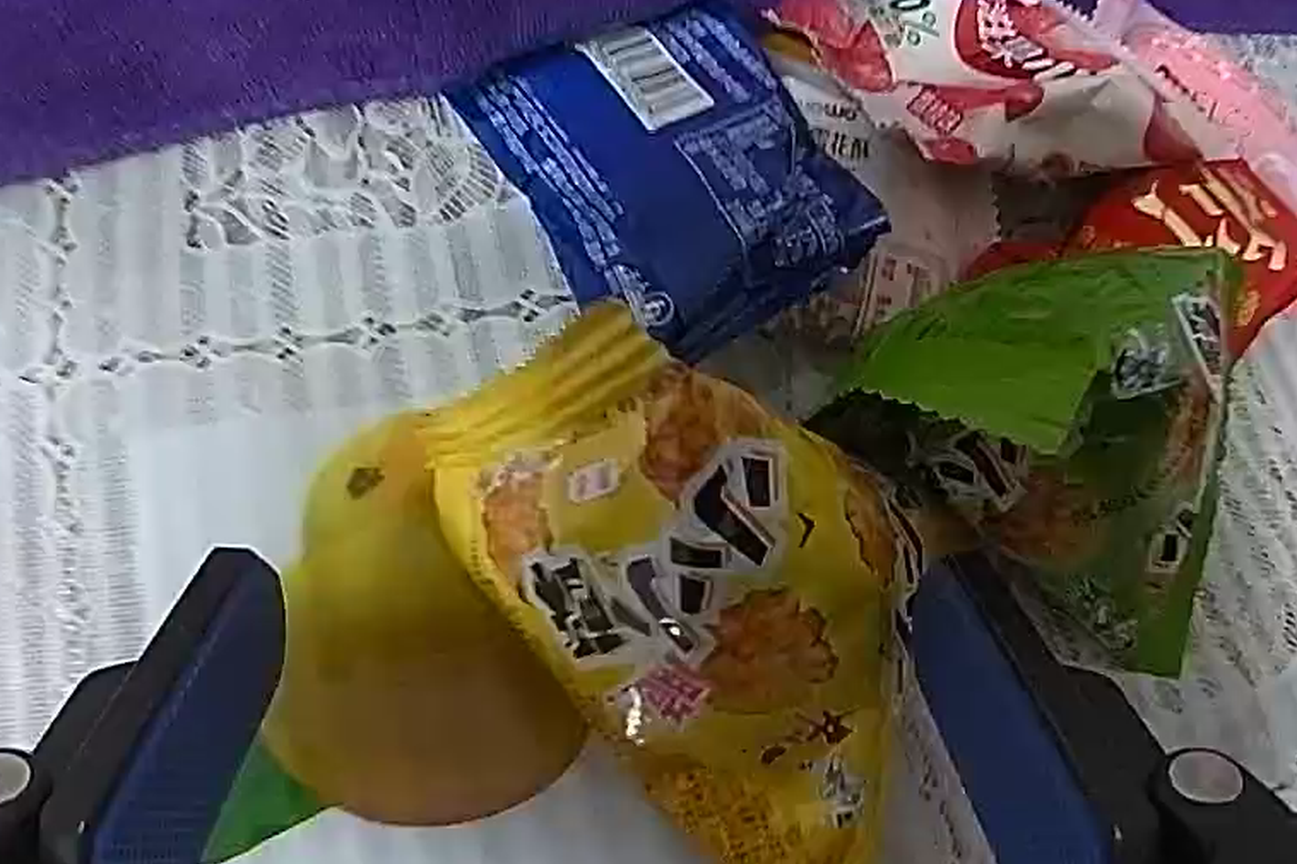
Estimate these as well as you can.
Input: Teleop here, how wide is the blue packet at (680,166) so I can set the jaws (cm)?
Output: 4.4 centimeters
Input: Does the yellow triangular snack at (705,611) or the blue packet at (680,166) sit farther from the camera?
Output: the blue packet
